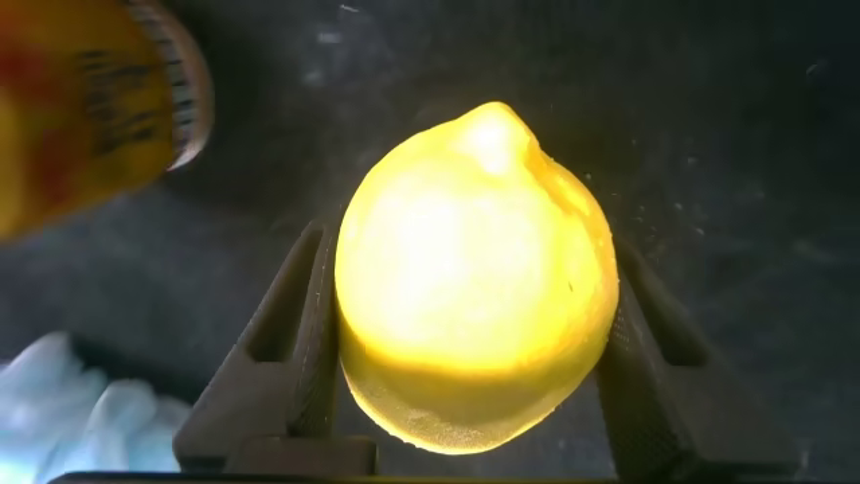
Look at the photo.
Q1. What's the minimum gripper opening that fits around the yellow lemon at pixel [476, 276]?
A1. 0.073 metres

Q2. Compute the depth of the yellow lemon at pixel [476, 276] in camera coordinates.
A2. 0.083 metres

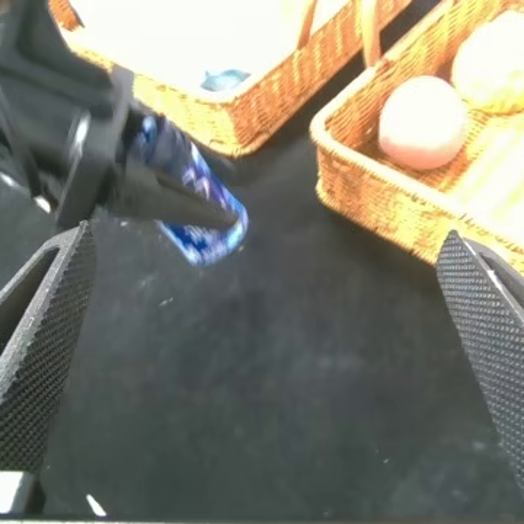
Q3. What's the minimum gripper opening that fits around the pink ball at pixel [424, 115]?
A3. 0.065 metres

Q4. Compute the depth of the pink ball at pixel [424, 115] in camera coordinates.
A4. 0.349 metres

